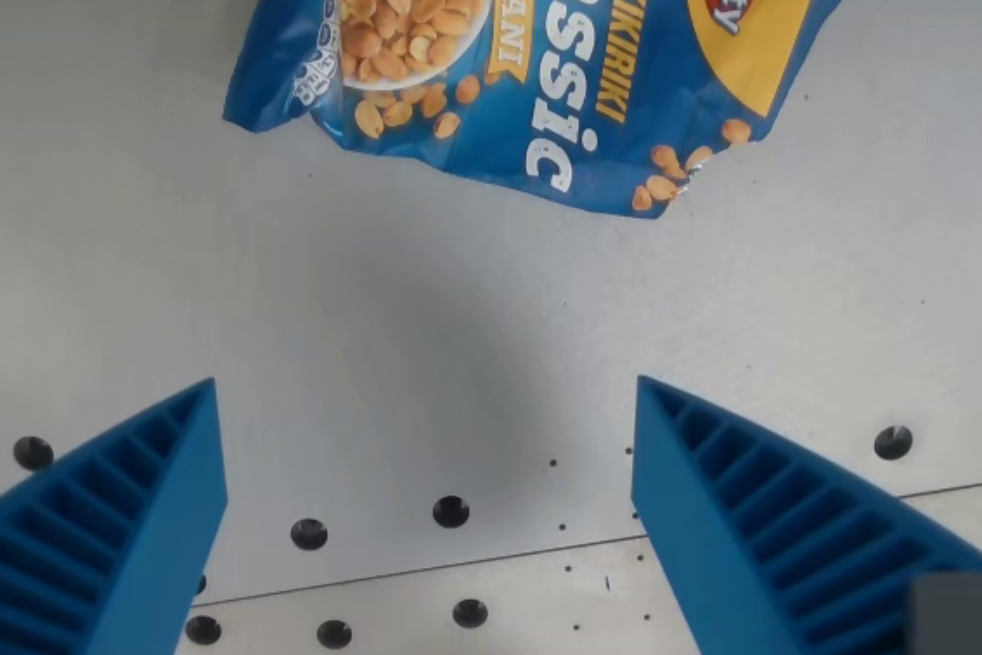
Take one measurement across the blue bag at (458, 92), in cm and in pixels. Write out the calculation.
Physical size ≈ 20.9 cm
Edges: (227, 92), (787, 92)
Size in pixels = 787 - 227 = 560 px
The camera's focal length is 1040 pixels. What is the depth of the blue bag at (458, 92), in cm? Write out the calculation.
Distance = focal length · physical size / size in pixels = 1040 · 20.9 / 560 = 38.8 cm
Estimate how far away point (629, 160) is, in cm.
41.2
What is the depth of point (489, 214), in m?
0.45
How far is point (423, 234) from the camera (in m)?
0.45
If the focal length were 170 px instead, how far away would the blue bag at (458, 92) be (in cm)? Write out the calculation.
Distance = focal length · physical size / size in pixels = 170 · 20.9 / 560 = 6.3 cm
